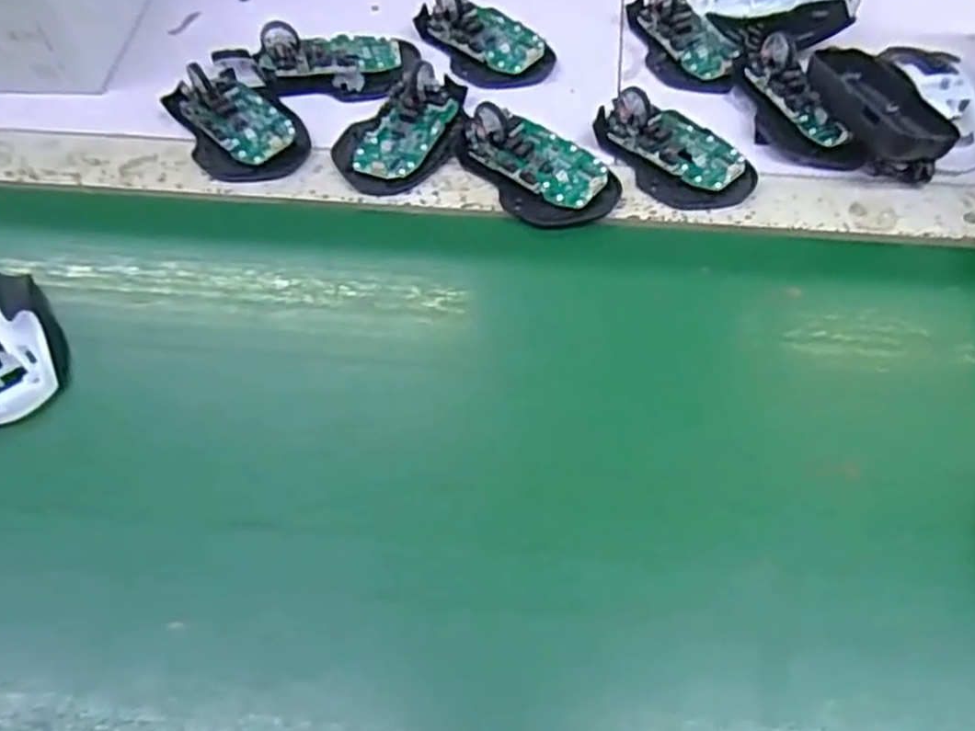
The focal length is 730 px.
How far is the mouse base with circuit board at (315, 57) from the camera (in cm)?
52.7
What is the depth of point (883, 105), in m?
0.461
